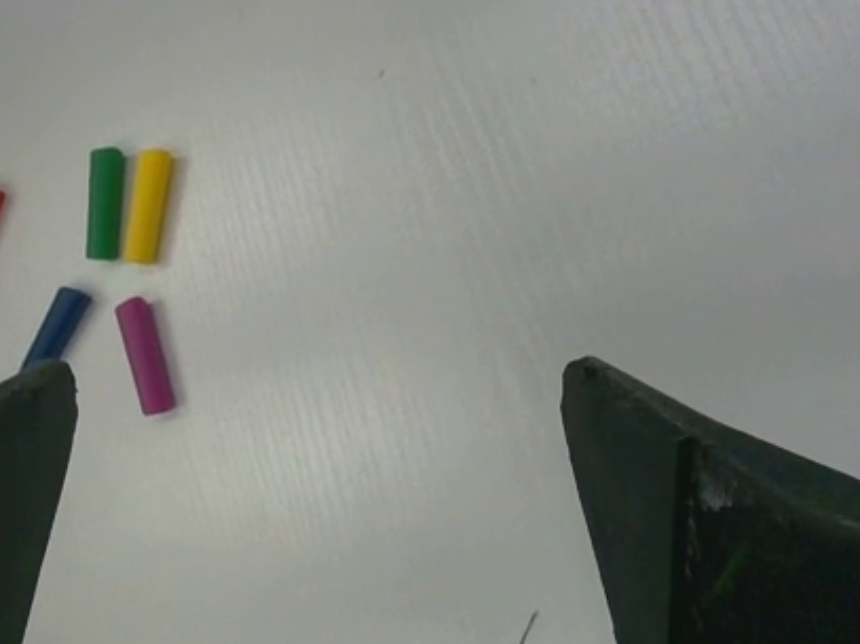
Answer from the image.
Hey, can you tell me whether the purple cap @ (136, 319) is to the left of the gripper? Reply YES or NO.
YES.
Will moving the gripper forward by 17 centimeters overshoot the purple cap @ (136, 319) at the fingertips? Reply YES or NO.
YES.
